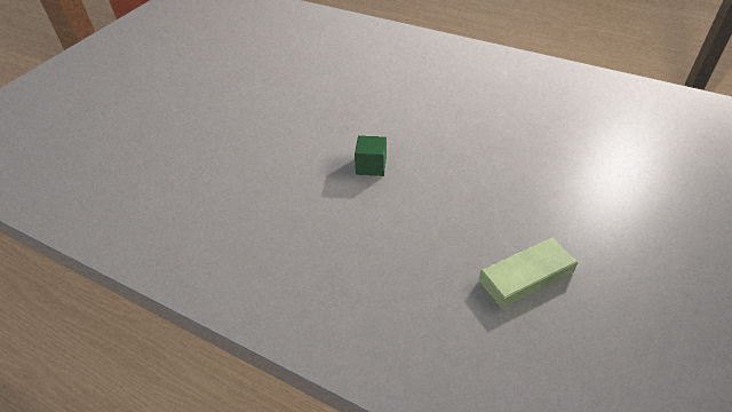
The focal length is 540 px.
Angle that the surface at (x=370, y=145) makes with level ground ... 0 degrees
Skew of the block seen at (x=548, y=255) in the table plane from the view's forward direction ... 65 degrees
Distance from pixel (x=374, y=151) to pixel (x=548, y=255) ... 218 millimetres
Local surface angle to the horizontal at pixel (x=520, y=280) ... 1 degree
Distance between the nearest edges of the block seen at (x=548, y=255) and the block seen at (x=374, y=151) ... 174 millimetres
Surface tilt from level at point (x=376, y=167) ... 90 degrees
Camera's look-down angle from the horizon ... 46 degrees
